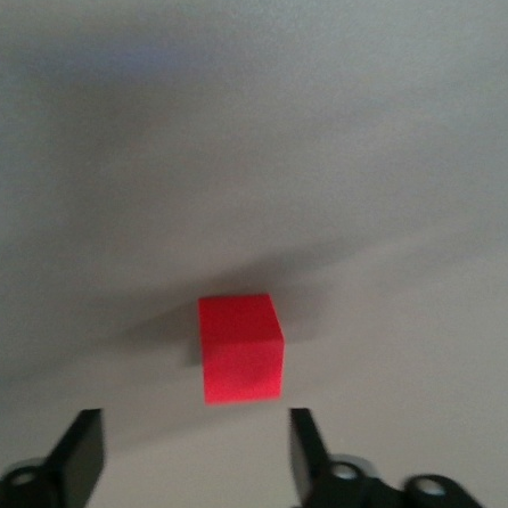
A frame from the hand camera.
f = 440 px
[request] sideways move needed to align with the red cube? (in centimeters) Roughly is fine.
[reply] Right 2cm
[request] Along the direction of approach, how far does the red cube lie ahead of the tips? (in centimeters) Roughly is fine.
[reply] Around 2cm
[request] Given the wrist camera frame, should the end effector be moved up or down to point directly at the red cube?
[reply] Up
